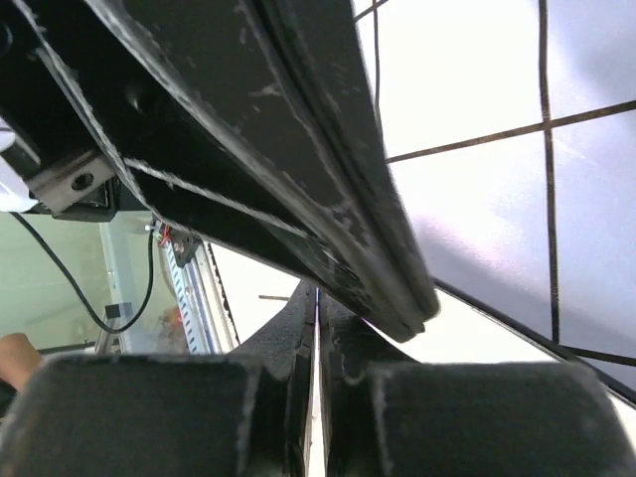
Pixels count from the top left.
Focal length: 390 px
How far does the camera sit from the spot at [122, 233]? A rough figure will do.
760 mm

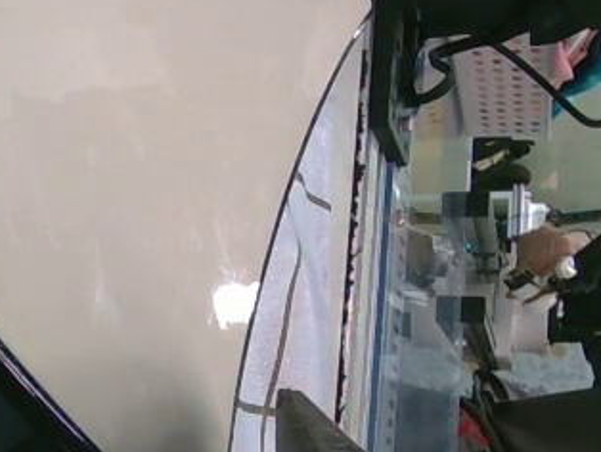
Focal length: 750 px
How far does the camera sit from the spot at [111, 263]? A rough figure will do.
126 mm

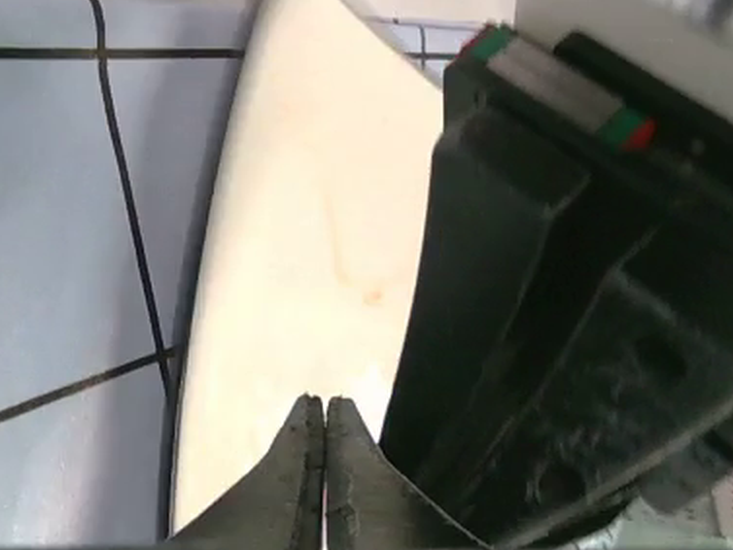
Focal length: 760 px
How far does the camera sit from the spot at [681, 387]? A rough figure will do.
96 mm

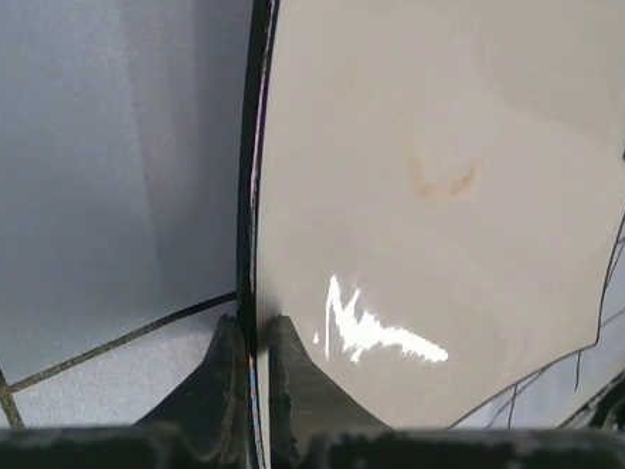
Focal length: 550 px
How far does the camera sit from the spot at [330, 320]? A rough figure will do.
175 mm

